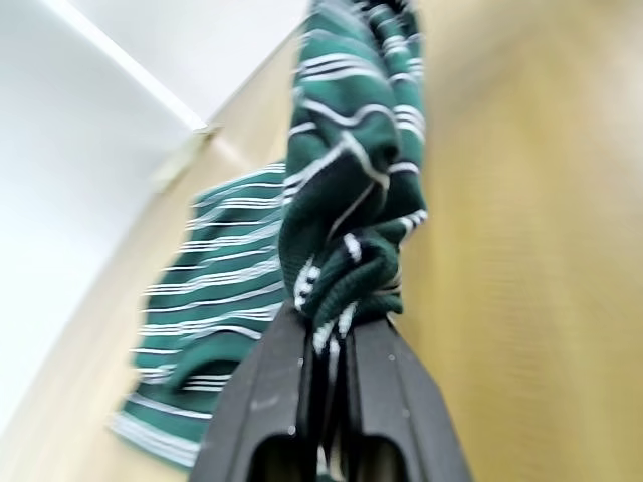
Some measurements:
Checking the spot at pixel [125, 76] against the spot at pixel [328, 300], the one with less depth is the spot at pixel [328, 300].
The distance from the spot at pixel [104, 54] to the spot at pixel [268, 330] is 111.3 cm.
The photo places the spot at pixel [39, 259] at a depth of 61.4 cm.
